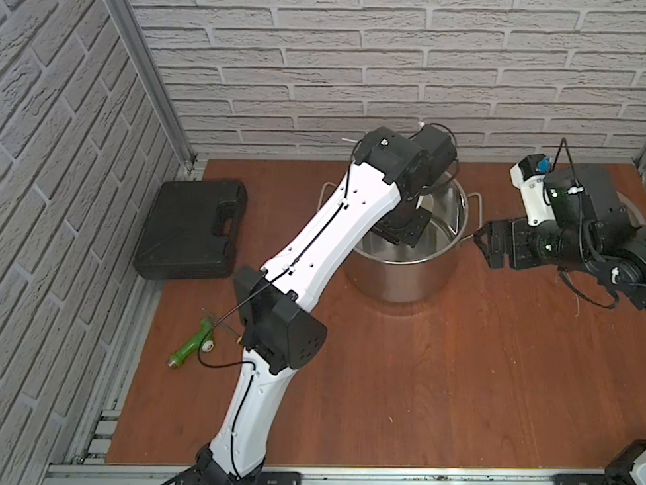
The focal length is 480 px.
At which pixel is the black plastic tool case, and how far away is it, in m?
(192, 227), 1.020 m
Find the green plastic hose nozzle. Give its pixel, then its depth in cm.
(195, 342), 89.6 cm
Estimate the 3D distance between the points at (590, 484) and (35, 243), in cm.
94.9
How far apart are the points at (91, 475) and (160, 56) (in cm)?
80.7
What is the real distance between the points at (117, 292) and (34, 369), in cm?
23.9
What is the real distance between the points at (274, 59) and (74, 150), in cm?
43.2
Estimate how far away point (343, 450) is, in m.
0.808
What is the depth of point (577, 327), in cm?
94.7
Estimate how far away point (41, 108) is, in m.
0.744
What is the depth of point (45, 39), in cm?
75.4
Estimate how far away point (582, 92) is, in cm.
111.9
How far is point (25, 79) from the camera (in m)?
0.711
